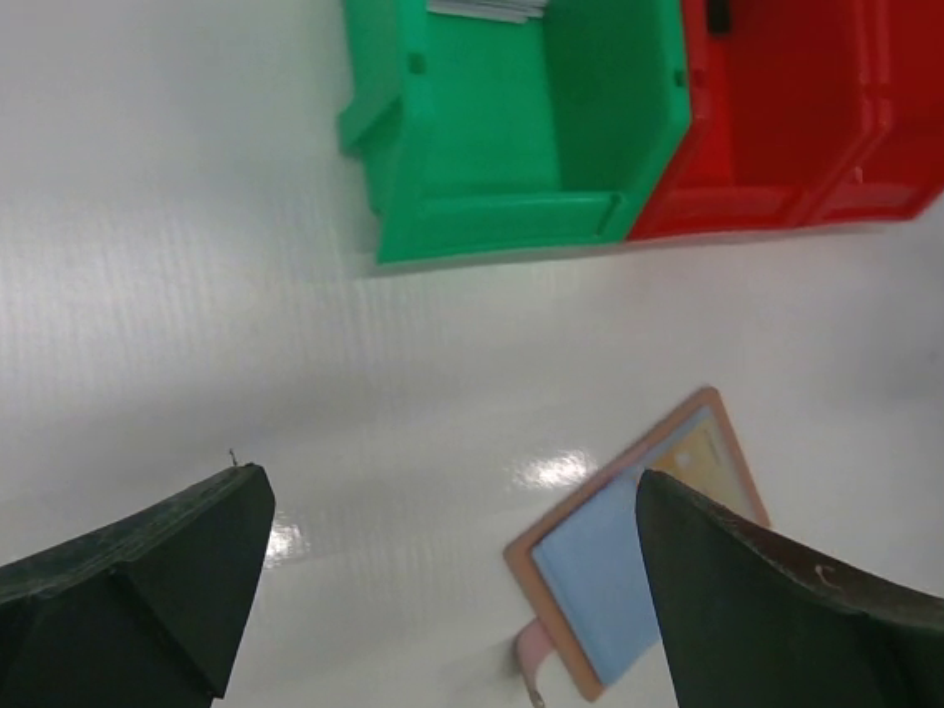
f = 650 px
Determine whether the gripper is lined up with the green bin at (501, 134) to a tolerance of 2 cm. Nope
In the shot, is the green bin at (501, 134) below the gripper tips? Nope
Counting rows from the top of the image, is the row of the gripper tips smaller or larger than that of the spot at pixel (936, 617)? Smaller
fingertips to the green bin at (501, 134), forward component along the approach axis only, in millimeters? 206
